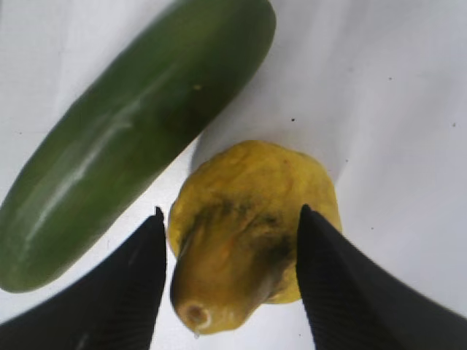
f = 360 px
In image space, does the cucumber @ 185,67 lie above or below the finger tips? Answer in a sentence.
The cucumber @ 185,67 appears above the finger tips in the picture.
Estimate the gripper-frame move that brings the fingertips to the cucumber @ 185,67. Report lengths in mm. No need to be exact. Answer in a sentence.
Reaching the cucumber @ 185,67 means the fingers travel 15 mm to the left, 52 mm up and 24 mm forward.
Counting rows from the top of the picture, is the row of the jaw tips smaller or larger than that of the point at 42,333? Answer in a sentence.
The row number is smaller for the jaw tips.
